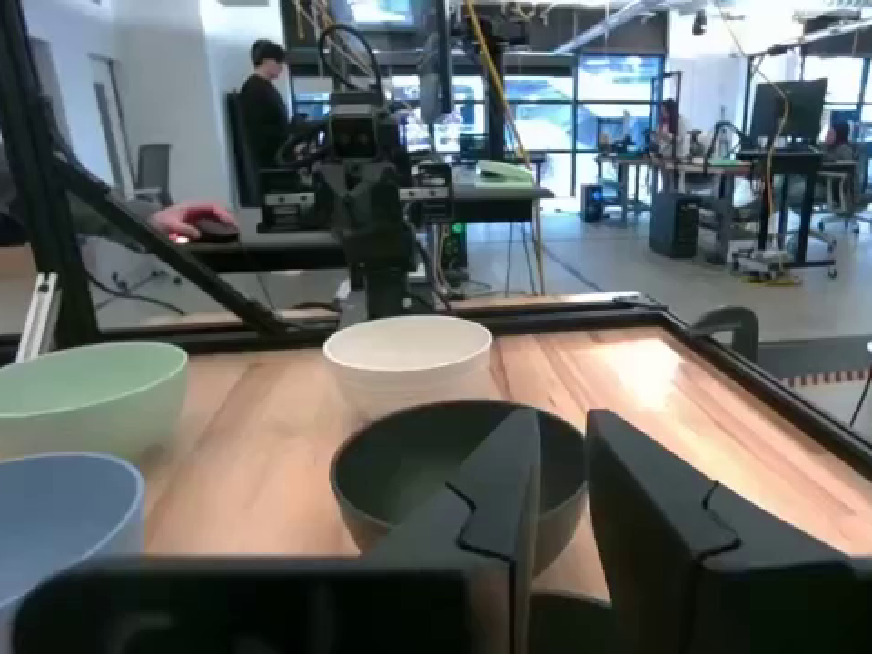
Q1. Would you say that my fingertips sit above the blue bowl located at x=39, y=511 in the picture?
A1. Yes.

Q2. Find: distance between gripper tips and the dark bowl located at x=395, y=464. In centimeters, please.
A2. Approximately 29.9 cm.

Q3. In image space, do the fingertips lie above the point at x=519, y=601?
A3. Yes.

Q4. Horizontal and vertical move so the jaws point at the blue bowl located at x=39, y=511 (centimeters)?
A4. That's 29.9 cm left and 17.1 cm down.

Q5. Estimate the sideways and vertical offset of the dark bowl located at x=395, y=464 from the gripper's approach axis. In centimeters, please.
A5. Move 8.9 cm left and 16.2 cm down.

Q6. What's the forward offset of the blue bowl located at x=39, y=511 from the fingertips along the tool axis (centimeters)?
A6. The blue bowl located at x=39, y=511 is 19.7 cm ahead.

